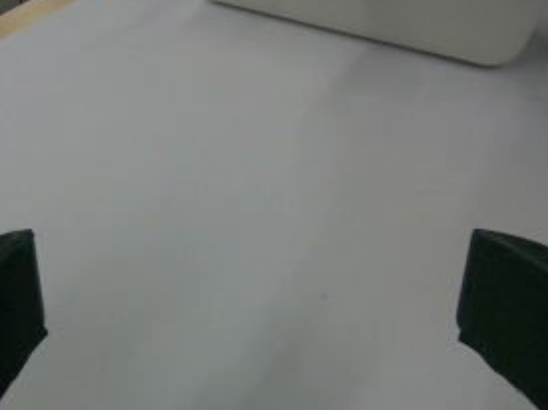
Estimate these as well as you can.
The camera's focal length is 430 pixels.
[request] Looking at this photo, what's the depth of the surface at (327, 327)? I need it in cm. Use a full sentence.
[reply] Relative to the camera, the surface at (327, 327) sits at a depth of 19.3 centimetres.
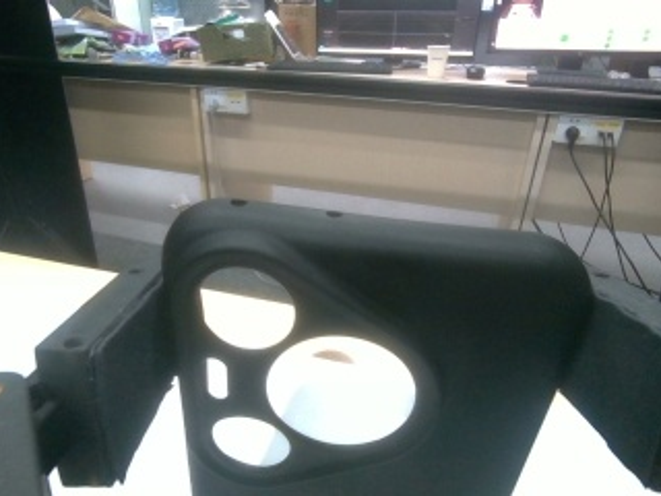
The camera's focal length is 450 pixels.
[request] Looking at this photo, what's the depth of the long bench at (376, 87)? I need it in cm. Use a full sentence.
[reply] Relative to the camera, the long bench at (376, 87) sits at a depth of 109.3 centimetres.
